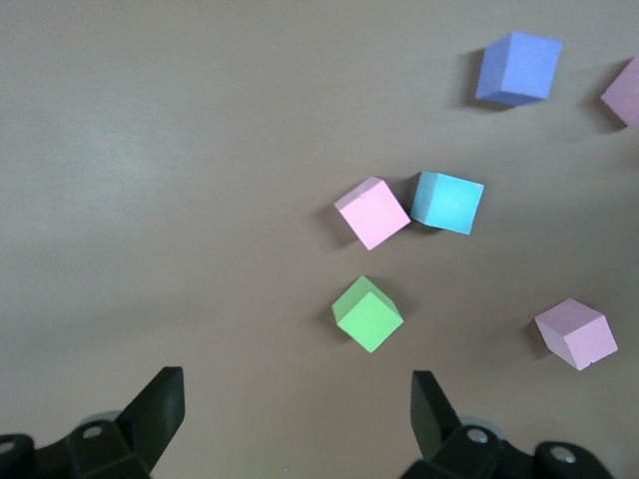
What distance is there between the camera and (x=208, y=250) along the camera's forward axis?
50.2 centimetres

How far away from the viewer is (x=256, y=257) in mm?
509

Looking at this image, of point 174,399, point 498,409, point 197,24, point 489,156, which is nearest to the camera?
point 174,399

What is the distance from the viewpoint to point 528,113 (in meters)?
0.498

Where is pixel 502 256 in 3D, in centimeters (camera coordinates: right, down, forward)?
(25.3, 1.8, 54.0)

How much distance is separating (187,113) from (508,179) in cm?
42.1

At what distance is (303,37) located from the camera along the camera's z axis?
455mm

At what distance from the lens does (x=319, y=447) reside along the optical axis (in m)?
0.583

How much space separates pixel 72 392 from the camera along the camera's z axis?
52.9 centimetres

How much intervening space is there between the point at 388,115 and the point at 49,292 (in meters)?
0.491

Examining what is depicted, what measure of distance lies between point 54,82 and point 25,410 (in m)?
0.436

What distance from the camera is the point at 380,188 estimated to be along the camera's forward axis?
1.445 ft

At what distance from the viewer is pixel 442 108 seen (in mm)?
487

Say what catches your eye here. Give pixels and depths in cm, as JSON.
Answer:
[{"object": "green block", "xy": [366, 313], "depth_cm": 47.2}]

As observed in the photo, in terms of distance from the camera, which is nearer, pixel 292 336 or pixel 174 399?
pixel 174 399

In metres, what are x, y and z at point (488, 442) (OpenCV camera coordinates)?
(0.044, 0.053, 0.102)

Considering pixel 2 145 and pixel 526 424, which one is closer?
pixel 2 145

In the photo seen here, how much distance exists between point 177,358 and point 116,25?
419mm
